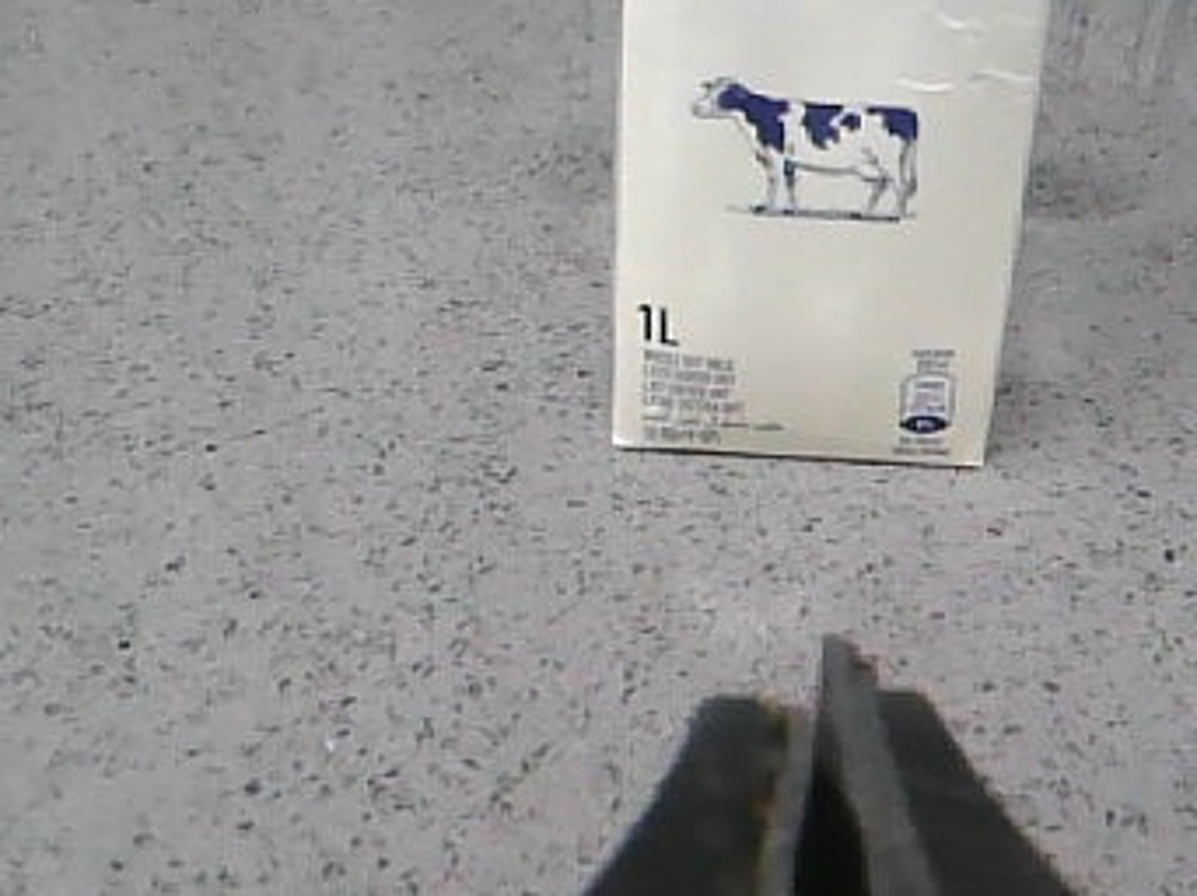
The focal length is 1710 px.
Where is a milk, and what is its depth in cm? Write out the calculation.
Pixel: (827, 75)
Opposite edges: (622, 41), (1041, 61)
Span in pixels = √((1041 - 622)² + (61 - 41)²) = 419 px
Physical span ≈ 7.0 cm
Distance = focal length × physical span / span in pixels = 1710 × 7.0 / 419 = 28.6 cm
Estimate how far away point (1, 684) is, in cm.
28.2
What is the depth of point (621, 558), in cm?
31.6
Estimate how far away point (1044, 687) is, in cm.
29.6
